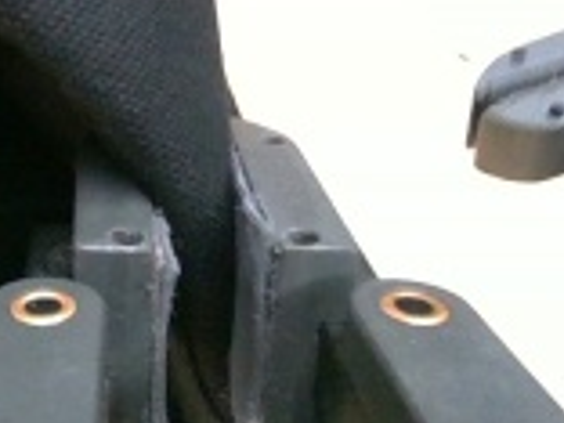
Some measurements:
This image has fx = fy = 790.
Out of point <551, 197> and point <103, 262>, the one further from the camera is point <551, 197>.
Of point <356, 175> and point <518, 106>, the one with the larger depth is point <356, 175>.
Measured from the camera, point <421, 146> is 277 mm away.
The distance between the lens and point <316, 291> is 78 mm.
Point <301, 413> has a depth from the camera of 84 mm.
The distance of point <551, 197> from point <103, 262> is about 237 mm.
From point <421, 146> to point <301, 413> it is 202 mm.
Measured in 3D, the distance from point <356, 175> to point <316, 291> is 180 mm.
